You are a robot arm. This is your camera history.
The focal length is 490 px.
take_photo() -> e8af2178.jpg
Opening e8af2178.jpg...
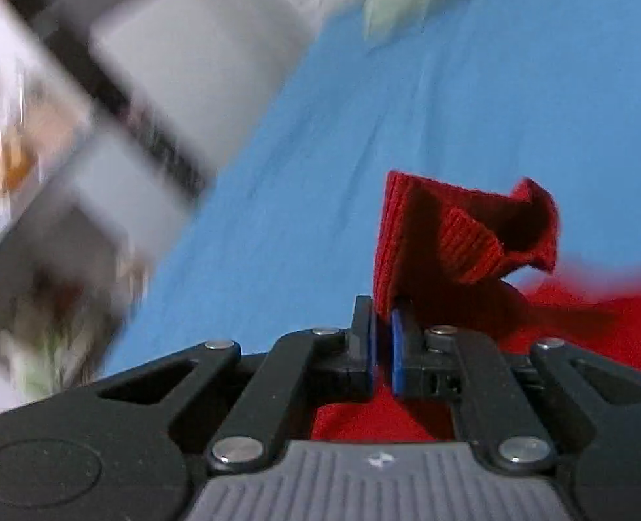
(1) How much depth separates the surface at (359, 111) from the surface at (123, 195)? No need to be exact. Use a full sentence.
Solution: Along the viewing axis, the surface at (123, 195) lies beyond the surface at (359, 111) by 34 cm.
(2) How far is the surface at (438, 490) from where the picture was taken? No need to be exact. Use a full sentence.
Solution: From where the picture was taken, the surface at (438, 490) is about 5 cm away.
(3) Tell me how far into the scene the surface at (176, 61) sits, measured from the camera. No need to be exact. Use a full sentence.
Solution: Seen from the camera, the surface at (176, 61) lies at a depth of 138 cm.
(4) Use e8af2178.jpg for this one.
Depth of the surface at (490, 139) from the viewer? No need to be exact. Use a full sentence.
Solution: The depth of the surface at (490, 139) is 50 cm.
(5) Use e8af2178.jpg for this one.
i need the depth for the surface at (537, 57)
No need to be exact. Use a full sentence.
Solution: The depth of the surface at (537, 57) is 54 cm.
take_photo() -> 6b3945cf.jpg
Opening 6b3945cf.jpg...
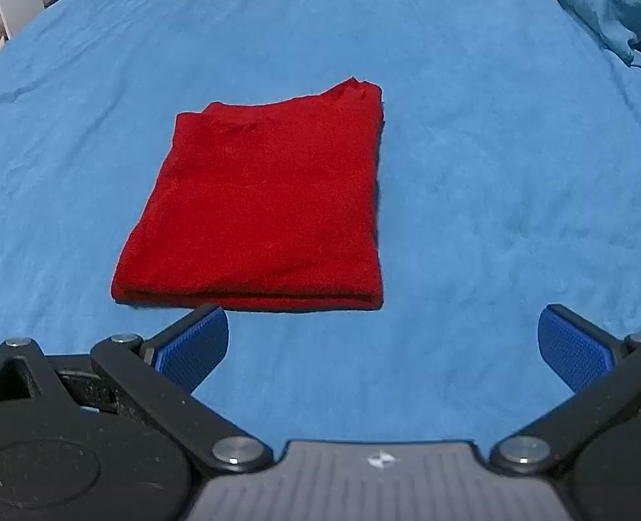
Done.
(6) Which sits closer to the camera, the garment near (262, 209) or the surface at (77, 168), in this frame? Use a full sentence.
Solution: Of the two, the garment near (262, 209) and the surface at (77, 168), the one nearest the camera is the garment near (262, 209).
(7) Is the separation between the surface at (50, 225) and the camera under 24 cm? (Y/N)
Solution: N
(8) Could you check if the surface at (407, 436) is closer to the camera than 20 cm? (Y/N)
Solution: N
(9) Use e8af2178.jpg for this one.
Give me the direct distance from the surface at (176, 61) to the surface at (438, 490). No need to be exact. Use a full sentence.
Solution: The surface at (438, 490) lies at a distance from the surface at (176, 61) of about 154 cm.
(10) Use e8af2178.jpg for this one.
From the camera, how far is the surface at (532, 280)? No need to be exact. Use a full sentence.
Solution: The camera is separated from the surface at (532, 280) by 33 cm.
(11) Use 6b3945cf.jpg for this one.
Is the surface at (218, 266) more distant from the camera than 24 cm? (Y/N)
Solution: Y
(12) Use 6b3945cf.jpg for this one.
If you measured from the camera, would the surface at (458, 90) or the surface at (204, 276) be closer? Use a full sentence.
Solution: Of the surface at (458, 90) and the surface at (204, 276), the shallower in depth is the surface at (204, 276).
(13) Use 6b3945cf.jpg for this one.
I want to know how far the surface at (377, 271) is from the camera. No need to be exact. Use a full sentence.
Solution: Seen from the camera, the surface at (377, 271) lies at a depth of 41 cm.
